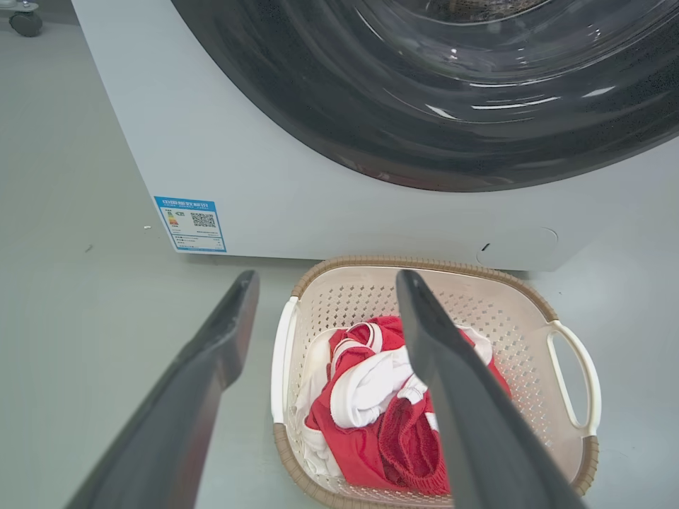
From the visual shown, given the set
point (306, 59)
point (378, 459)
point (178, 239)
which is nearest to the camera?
point (306, 59)

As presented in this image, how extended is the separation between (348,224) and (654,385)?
0.580 metres

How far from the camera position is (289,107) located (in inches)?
11.06

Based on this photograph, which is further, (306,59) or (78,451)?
(78,451)

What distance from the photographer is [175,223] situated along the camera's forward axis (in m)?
0.447

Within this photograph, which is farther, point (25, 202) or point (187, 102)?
point (25, 202)

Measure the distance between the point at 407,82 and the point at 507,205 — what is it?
22.4 cm

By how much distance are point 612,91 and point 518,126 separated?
0.257 ft

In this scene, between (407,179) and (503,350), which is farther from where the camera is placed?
(503,350)

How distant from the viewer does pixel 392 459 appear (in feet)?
1.124

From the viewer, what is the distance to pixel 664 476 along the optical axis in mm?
465

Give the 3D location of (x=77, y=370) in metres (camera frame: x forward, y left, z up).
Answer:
(0.401, 0.327, -0.145)

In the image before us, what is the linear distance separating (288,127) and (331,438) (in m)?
0.310

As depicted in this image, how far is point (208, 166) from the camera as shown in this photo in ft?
1.205

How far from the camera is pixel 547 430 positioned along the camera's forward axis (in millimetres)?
354

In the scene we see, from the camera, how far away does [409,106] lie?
0.289 meters

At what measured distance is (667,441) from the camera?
0.498 meters

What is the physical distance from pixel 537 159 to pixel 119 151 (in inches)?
26.39

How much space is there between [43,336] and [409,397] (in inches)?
18.26

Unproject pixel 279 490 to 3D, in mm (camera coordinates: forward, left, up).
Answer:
(369, 67, -268)

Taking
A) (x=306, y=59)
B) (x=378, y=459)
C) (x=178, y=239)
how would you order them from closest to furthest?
(x=306, y=59), (x=378, y=459), (x=178, y=239)

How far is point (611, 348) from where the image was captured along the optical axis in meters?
0.578

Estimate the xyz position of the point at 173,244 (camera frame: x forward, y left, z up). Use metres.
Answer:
(0.487, 0.239, 0.015)
